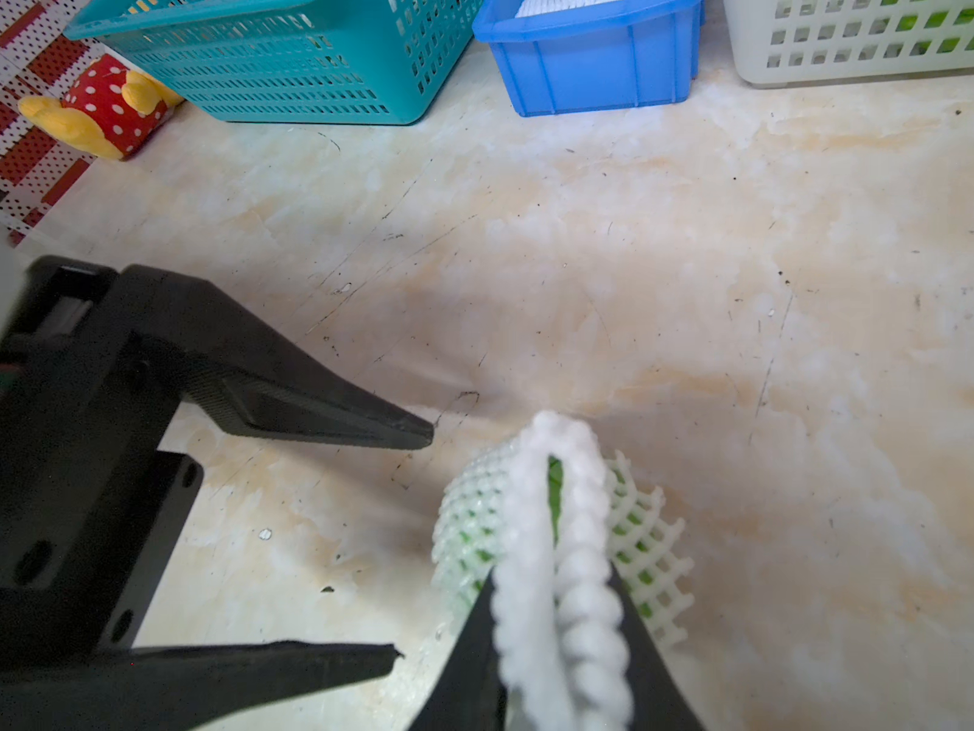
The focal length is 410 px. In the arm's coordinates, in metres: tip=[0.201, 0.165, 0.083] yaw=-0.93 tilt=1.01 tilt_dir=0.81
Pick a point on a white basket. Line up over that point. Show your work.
White basket: pixel (796, 39)
Going straight down, the gripper lands at: (597, 600)
Offset right in the picture ≈ 0.124 m
Offset up in the picture ≈ 0.235 m
Picture right, in the arm's axes = (cos(yaw), sin(yaw)) = (cos(-0.93), sin(-0.93)) = (0.598, -0.802)
Picture up, in the arm's axes = (-sin(yaw), cos(yaw)) = (0.802, 0.598)
Move = offset right × picture right + offset up × picture up = 0.124 × (0.598, -0.802) + 0.235 × (0.802, 0.598) = (0.263, 0.041) m
Target = tip + move = (0.201, 0.165) + (0.263, 0.041) = (0.464, 0.206) m
Length of the move = √(0.263² + 0.041²) = 0.266 m
Lined up to begin with (within 0.02 m)? 0.266 ≥ 0.02, so no
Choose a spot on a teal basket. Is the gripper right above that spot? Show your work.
Teal basket: pixel (333, 62)
Going straight down, the gripper lands at: (597, 600)
Offset right in the picture ≈ -0.153 m
Offset up in the picture ≈ 0.303 m
Picture right, in the arm's axes = (cos(yaw), sin(yaw)) = (cos(-0.93), sin(-0.93)) = (0.598, -0.802)
Picture up, in the arm's axes = (-sin(yaw), cos(yaw)) = (0.802, 0.598)
Move = offset right × picture right + offset up × picture up = -0.153 × (0.598, -0.802) + 0.303 × (0.802, 0.598) = (0.152, 0.304) m
Target = tip + move = (0.201, 0.165) + (0.152, 0.304) = (0.353, 0.469) m
Length of the move = √(0.152² + 0.304²) = 0.340 m
Lined up (within 0.02 m)? 0.340 ≥ 0.02, so no
